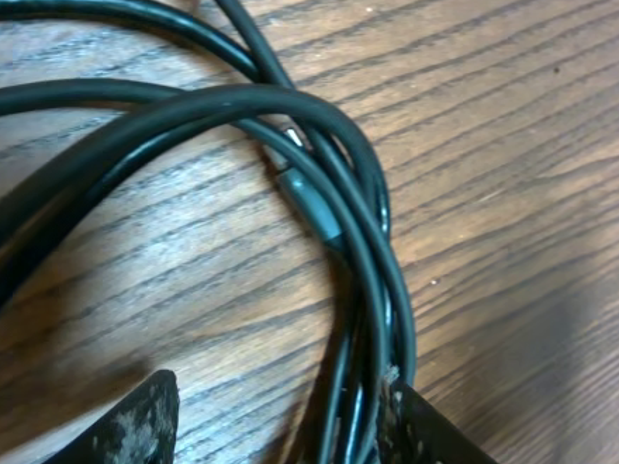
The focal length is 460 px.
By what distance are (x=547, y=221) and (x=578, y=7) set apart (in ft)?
0.261

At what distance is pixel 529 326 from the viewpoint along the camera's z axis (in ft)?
0.571

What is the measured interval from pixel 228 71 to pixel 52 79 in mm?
38

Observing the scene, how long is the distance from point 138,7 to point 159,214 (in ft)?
0.141

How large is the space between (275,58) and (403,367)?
3.61 inches

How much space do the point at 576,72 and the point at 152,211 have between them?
16.4cm

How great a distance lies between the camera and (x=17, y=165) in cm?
8.5

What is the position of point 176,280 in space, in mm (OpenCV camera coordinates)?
(-31, 11, 103)

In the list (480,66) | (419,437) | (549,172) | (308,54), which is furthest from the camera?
(549,172)

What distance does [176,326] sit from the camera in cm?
10.4

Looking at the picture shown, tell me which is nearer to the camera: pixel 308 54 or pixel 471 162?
pixel 308 54

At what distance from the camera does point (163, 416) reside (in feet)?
0.271

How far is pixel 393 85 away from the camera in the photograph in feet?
0.432

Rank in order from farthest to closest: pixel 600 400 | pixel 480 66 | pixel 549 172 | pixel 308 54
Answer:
1. pixel 600 400
2. pixel 549 172
3. pixel 480 66
4. pixel 308 54

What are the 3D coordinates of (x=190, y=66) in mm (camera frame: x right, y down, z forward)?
(-27, -37, 101)

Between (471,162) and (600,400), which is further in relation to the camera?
(600,400)

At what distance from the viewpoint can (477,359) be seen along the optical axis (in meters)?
0.160

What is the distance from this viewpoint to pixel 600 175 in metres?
0.190

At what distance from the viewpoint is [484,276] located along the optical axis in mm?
158

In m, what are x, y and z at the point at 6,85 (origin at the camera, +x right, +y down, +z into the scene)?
(-0.058, -0.028, 0.083)

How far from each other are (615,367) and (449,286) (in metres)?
0.117

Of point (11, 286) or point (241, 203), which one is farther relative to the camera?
point (241, 203)

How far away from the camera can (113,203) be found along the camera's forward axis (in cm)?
9.5
